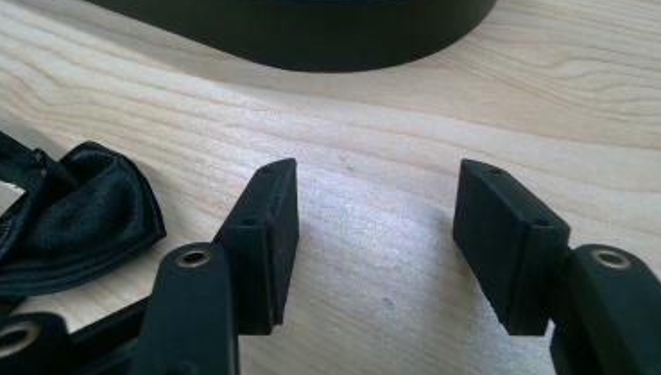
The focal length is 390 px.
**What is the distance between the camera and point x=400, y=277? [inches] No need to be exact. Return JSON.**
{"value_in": 4}

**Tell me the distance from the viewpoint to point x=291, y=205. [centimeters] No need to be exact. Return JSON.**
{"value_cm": 9}

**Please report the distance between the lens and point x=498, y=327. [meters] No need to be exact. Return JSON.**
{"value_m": 0.10}

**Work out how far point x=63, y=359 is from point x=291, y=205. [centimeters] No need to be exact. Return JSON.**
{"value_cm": 5}

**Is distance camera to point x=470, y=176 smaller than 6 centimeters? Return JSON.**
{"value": false}

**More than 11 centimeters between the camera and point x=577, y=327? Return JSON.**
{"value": false}

